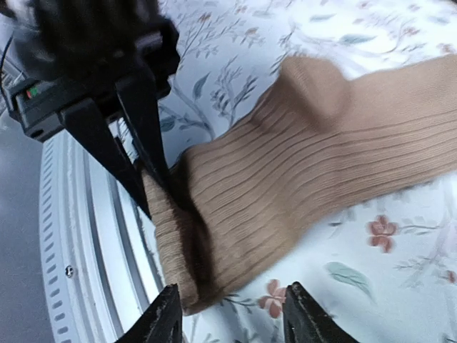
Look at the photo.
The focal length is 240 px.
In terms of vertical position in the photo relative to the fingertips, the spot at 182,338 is further down.
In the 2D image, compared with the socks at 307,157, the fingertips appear lower.
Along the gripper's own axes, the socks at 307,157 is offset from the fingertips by 40 millimeters to the right, 40 millimeters up and 54 millimeters forward.
